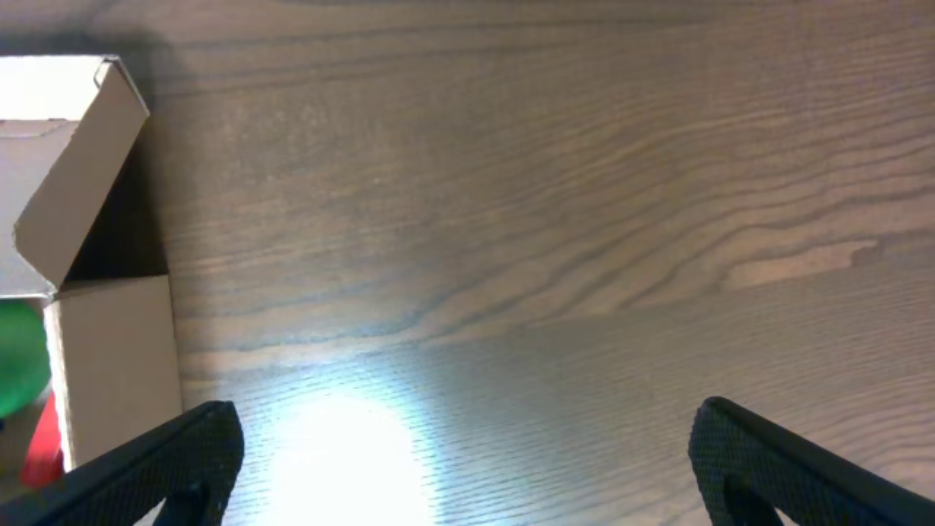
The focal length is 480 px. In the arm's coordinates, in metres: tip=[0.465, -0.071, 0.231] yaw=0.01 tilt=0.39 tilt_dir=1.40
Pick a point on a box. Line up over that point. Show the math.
Box: pixel (53, 92)
Going straight down, the gripper lands at: (440, 294)
Offset right in the image ~ -0.240 m
Offset up in the image ~ 0.128 m
Image right, in the arm's axes = (cos(yaw), sin(yaw)) = (cos(0.01), sin(0.01)) = (1.000, 0.010)
Image up, in the arm's axes = (-sin(yaw), cos(yaw)) = (-0.010, 1.000)
Move = offset right * image right + offset up * image up = -0.240 * (1.000, 0.010) + 0.128 * (-0.010, 1.000) = (-0.241, 0.126) m
New position = tip + move = (0.465, -0.071) + (-0.241, 0.126) = (0.224, 0.055) m
Length of the move = sqrt((-0.241)**2 + 0.126**2) = 0.272 m
Already lined up (within 0.02 m)? 0.272 >= 0.02, so no
